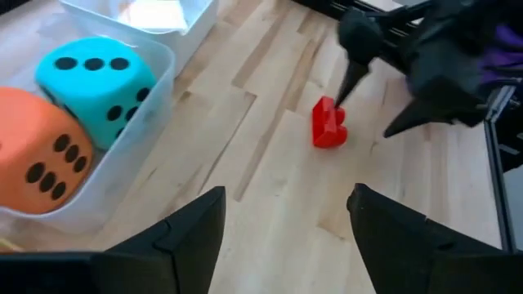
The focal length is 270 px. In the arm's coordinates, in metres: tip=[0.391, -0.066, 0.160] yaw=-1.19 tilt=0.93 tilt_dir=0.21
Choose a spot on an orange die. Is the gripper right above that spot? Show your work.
Orange die: pixel (46, 147)
Where the gripper would land: (236, 264)
Error right in the image ~ -0.159 m
Error up in the image ~ 0.067 m
Image right, in the arm's axes = (cos(yaw), sin(yaw)) = (cos(-1.19), sin(-1.19)) = (0.372, -0.928)
Image up, in the arm's axes = (-sin(yaw), cos(yaw)) = (0.928, 0.372)
Move = error right * image right + error up * image up = -0.159 * (0.372, -0.928) + 0.067 * (0.928, 0.372) = (0.003, 0.172) m
Goal = tip + move = (0.391, -0.066) + (0.003, 0.172) = (0.394, 0.106) m
Length of the move = sqrt(0.003**2 + 0.172**2) = 0.172 m
Lined up (within 0.02 m)? 0.172 >= 0.02, so no
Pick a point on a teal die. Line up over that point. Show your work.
Teal die: pixel (95, 77)
Where the gripper would land: (236, 264)
Error right in the image ~ -0.142 m
Error up in the image ~ 0.134 m
Image right, in the arm's axes = (cos(yaw), sin(yaw)) = (cos(-1.19), sin(-1.19)) = (0.372, -0.928)
Image up, in the arm's axes = (-sin(yaw), cos(yaw)) = (0.928, 0.372)
Move = error right * image right + error up * image up = -0.142 * (0.372, -0.928) + 0.134 * (0.928, 0.372) = (0.072, 0.182) m
Goal = tip + move = (0.391, -0.066) + (0.072, 0.182) = (0.463, 0.116) m
Length of the move = sqrt(0.072**2 + 0.182**2) = 0.196 m
Lined up to begin with (within 0.02 m)? 0.196 >= 0.02, so no
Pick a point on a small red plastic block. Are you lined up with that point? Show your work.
Small red plastic block: pixel (329, 131)
Where the gripper would land: (236, 264)
Error right in the image ~ 0.105 m
Error up in the image ~ 0.151 m
Image right, in the arm's axes = (cos(yaw), sin(yaw)) = (cos(-1.19), sin(-1.19)) = (0.372, -0.928)
Image up, in the arm's axes = (-sin(yaw), cos(yaw)) = (0.928, 0.372)
Move = error right * image right + error up * image up = 0.105 * (0.372, -0.928) + 0.151 * (0.928, 0.372) = (0.179, -0.041) m
Goal = tip + move = (0.391, -0.066) + (0.179, -0.041) = (0.570, -0.107) m
Length of the move = sqrt(0.179**2 + (-0.041)**2) = 0.184 m
Lined up (within 0.02 m)? 0.184 >= 0.02, so no
